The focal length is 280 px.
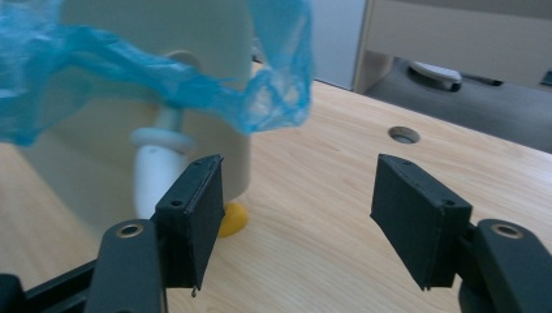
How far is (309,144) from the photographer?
43.9 centimetres

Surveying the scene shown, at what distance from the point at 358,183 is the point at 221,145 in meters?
0.220

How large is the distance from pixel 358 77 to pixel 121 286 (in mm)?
1736

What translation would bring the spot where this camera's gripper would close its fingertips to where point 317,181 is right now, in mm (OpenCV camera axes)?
(47, 25, 264)

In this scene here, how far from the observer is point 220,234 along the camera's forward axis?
308 mm

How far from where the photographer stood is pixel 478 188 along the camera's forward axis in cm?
36.6

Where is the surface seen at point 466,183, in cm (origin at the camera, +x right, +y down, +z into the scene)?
(25.5, 3.5, 37.3)

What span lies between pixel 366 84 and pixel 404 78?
35.5cm

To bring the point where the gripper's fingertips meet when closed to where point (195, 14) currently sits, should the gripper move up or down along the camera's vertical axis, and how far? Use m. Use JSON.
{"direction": "up", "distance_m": 0.087}

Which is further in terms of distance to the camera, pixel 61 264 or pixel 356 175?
pixel 356 175

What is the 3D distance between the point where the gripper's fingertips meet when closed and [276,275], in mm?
197

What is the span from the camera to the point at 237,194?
0.848 feet

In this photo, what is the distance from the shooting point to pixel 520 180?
0.377 metres

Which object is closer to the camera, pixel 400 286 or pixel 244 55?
pixel 244 55

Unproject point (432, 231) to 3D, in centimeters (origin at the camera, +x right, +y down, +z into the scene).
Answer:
(4.0, 1.9, 7.1)

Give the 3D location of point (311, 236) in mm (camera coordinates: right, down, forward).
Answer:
(41, 87, 311)

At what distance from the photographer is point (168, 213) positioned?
68 mm

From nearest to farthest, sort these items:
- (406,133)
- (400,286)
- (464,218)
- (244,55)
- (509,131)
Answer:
1. (464,218)
2. (244,55)
3. (400,286)
4. (406,133)
5. (509,131)

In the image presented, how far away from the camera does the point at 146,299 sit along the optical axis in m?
0.047

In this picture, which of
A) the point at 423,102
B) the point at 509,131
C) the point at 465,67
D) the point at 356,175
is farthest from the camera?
the point at 423,102

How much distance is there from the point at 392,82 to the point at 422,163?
1.670 meters

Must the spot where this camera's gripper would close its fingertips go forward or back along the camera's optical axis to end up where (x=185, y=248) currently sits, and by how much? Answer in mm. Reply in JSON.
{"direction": "back", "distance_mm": 42}

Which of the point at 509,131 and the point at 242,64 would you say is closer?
the point at 242,64

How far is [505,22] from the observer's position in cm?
111.0

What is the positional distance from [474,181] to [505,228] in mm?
377

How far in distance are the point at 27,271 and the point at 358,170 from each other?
393mm

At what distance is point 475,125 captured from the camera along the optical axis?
59.01 inches
